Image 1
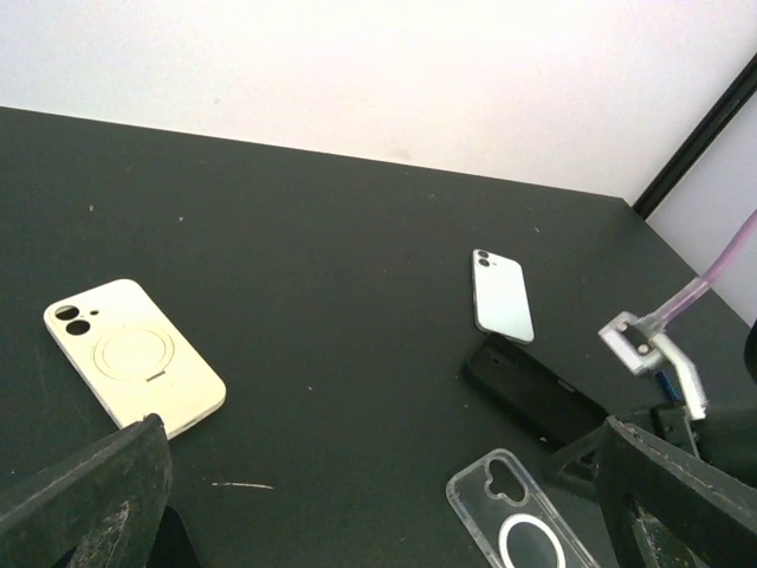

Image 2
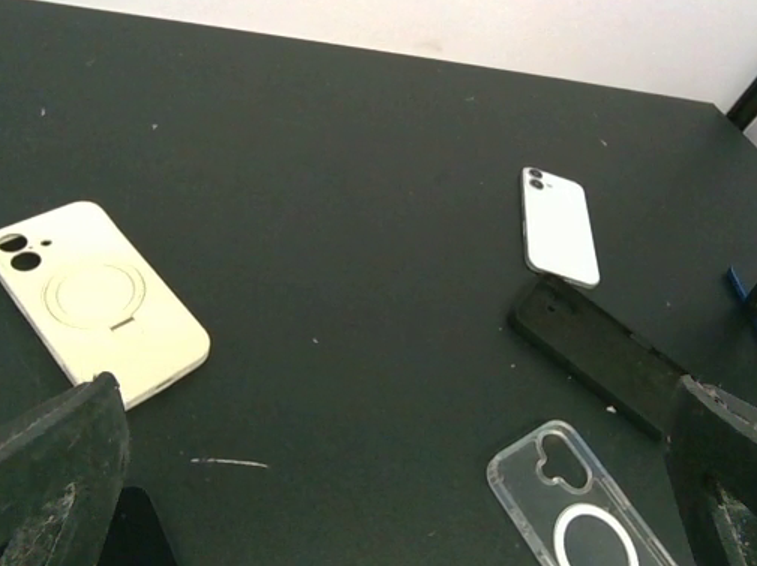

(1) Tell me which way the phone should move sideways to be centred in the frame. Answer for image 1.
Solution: right
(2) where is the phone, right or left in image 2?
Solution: left
